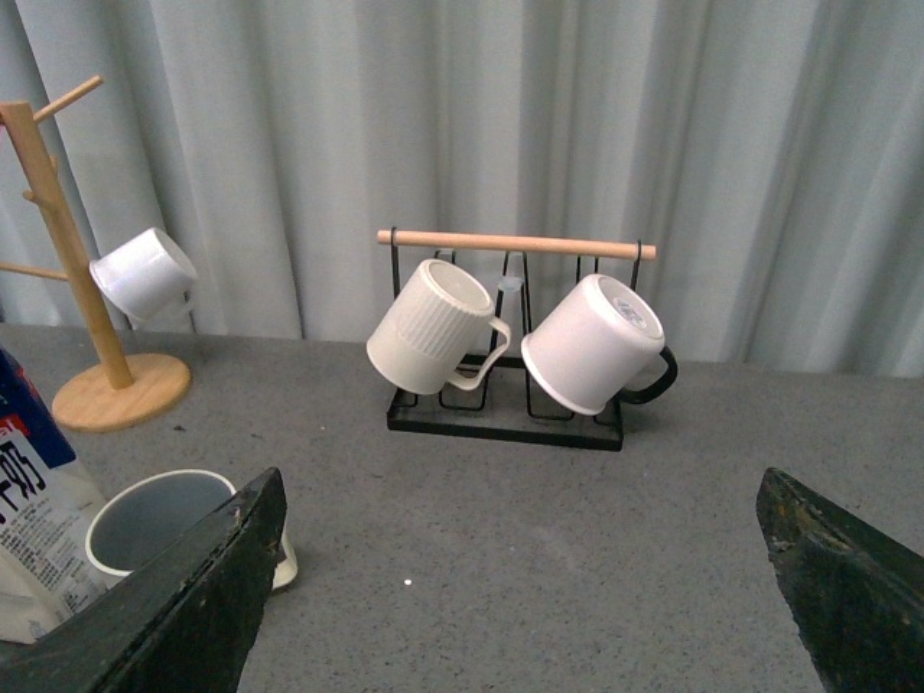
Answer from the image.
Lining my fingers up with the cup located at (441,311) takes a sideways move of 2.7cm to the left.
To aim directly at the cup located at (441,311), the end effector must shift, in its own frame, down.
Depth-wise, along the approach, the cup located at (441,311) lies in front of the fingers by 34.9cm.
